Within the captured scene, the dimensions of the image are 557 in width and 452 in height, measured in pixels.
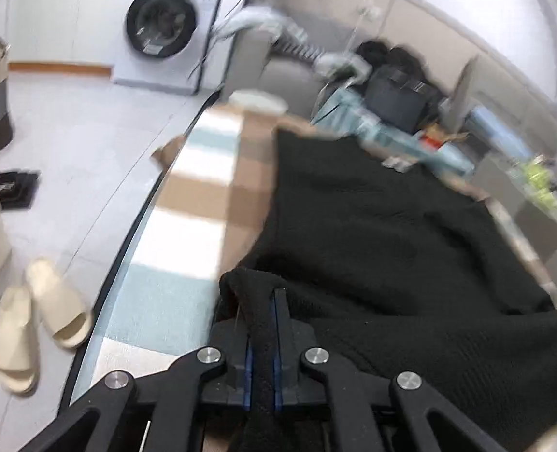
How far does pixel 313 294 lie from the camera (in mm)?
276

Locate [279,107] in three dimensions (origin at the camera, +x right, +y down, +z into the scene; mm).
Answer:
(13, -623, 1492)

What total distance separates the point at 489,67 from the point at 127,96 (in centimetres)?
357.8

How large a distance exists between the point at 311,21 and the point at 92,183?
2123mm

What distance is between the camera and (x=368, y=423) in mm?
56

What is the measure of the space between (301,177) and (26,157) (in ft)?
4.663

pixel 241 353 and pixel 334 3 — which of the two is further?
pixel 334 3

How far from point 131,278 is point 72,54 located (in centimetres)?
259.0

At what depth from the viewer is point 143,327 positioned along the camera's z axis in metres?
0.198

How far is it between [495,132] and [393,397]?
3488 mm

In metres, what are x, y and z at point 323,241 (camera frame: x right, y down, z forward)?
(0.048, 0.017, 0.315)

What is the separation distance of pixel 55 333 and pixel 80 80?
214.6 centimetres

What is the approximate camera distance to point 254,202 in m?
0.352

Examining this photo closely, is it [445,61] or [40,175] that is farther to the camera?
[445,61]

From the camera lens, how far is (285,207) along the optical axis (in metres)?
0.344

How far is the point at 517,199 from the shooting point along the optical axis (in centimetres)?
84.7

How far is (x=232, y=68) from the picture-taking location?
1.591m

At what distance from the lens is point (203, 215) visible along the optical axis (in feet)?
1.011

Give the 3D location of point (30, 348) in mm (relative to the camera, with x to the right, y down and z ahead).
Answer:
(-611, 312, 509)

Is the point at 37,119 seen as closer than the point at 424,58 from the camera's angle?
Yes

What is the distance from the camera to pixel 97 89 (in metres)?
1.726

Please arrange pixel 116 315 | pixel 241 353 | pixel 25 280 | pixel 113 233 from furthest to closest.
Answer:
pixel 113 233 → pixel 25 280 → pixel 116 315 → pixel 241 353

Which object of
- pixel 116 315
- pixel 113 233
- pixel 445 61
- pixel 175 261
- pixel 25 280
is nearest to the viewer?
pixel 116 315
